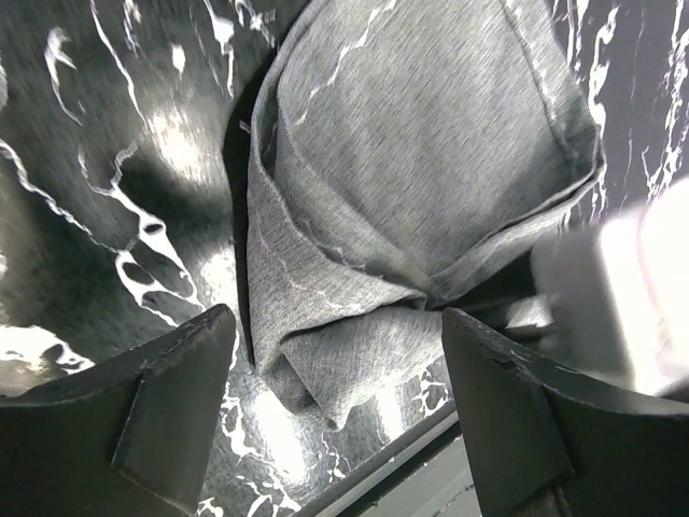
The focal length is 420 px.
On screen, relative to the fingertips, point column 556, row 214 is higher.
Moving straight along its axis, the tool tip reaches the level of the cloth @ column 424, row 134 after 123 mm.
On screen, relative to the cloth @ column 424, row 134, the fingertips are lower.
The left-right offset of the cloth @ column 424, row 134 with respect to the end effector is 45 mm right.
